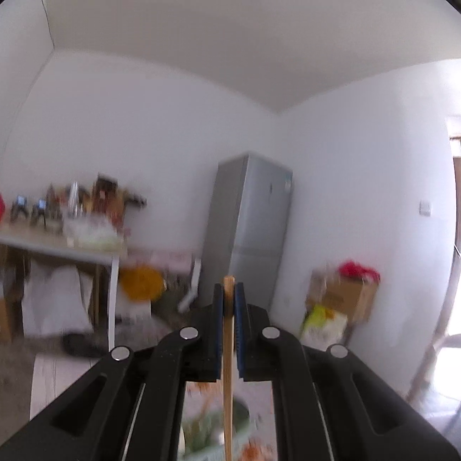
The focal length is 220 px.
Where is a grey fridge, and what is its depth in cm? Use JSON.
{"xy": [249, 210], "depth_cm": 193.6}
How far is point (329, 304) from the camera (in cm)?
133.2
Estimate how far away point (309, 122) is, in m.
2.147
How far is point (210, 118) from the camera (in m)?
2.296
